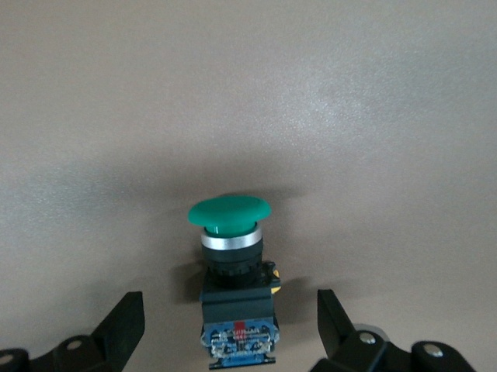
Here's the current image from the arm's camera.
Query: Is it an upward or downward move in the gripper's image to point at the green-capped button seen at (x=233, y=271)?
A: down
B: up
Result: B
Query: From the camera, how far is the green-capped button seen at (x=233, y=271)?
A: 15 centimetres
B: 8 centimetres
C: 27 centimetres
Result: A
